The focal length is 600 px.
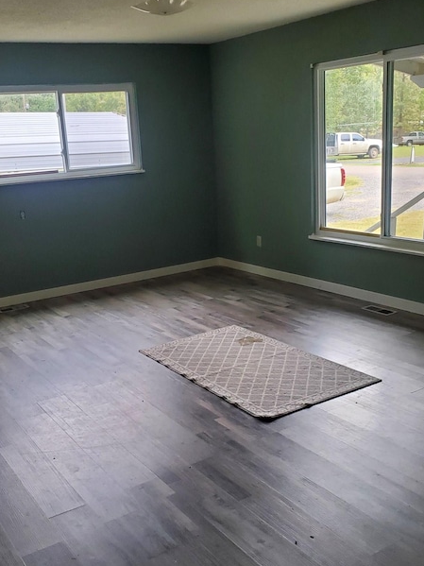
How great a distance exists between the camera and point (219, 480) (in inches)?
103

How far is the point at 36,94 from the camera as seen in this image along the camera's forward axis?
5.67 metres

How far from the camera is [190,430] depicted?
308 centimetres

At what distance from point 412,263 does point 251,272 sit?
209 cm

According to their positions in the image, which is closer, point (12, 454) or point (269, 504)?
point (269, 504)

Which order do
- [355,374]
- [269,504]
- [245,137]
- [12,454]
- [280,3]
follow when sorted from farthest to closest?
[245,137] > [280,3] > [355,374] > [12,454] > [269,504]

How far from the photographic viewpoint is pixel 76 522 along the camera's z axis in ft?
7.71

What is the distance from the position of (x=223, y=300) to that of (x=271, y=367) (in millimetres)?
1777

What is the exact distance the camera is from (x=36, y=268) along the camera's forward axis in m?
5.84

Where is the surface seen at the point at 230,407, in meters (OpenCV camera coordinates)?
(0.11, 0.70, 3.34)

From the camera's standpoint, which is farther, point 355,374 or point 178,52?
point 178,52

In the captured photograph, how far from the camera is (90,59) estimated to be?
19.2 ft

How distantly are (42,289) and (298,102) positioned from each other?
3016 mm

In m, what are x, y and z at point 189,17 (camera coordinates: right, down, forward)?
(-0.18, -2.07, 4.81)

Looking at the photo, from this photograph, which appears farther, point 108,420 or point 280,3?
point 280,3

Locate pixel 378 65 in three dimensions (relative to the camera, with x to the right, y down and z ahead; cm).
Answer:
(130, -169, 485)

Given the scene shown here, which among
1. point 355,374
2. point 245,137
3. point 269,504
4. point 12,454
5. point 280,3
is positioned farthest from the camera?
point 245,137

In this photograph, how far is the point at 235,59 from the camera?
6215 mm

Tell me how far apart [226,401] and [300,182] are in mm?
2936

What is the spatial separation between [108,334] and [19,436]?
1646 millimetres

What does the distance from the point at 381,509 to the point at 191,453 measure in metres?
0.93

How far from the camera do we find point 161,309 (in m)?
5.33

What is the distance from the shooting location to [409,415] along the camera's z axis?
10.2ft
